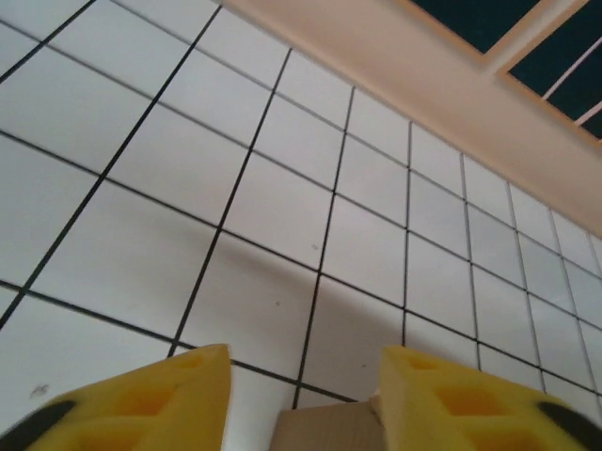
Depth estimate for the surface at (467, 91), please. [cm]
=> Roughly 53.2 cm from the viewpoint.
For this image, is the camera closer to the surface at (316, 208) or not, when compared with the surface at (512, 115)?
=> yep
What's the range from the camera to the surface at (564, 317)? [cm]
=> That's 49.8 cm.
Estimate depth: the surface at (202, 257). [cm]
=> It's 29.8 cm away.
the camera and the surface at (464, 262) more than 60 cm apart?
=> nope
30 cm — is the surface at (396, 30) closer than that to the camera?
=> nope
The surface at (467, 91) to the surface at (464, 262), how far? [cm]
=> The distance is about 25.5 cm.
